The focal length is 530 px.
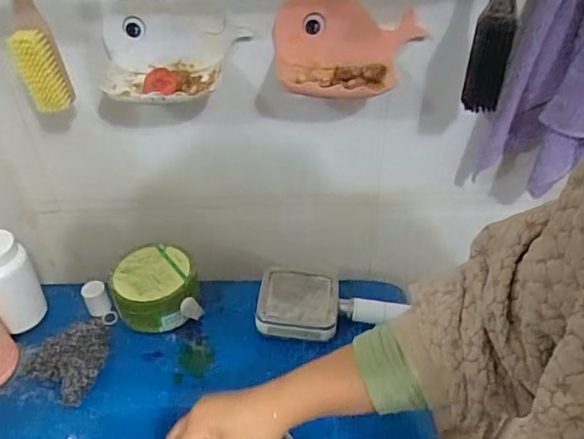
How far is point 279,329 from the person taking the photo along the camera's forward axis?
59.2cm

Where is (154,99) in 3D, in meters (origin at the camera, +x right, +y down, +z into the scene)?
(-0.141, -0.122, 0.536)

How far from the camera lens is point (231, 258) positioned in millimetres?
765

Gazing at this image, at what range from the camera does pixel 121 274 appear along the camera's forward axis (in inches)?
24.10

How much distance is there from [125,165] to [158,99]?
0.187 m

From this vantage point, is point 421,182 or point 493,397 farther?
point 421,182

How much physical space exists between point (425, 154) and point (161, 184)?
1.148 ft

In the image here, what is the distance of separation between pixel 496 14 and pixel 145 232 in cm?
52.8

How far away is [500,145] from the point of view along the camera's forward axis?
0.624 m

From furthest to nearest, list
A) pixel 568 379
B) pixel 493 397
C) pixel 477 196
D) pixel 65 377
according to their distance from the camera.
pixel 477 196 → pixel 65 377 → pixel 493 397 → pixel 568 379

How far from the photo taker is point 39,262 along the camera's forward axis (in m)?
0.762

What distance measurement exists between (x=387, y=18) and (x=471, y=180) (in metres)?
0.252

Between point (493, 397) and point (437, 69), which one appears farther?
point (437, 69)

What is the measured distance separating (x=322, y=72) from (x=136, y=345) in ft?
1.211

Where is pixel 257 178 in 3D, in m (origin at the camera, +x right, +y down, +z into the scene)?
(-0.046, -0.054, 0.697)

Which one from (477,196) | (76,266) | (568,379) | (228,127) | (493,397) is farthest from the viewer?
(76,266)

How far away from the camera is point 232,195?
71.0 centimetres

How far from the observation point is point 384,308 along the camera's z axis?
609 mm

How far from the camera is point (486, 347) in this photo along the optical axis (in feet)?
1.290

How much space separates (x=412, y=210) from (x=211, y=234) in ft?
0.923

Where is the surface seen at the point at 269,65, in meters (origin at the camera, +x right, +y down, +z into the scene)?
(-0.025, -0.173, 0.594)

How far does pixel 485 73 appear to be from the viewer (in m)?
0.529

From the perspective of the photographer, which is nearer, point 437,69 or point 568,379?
point 568,379
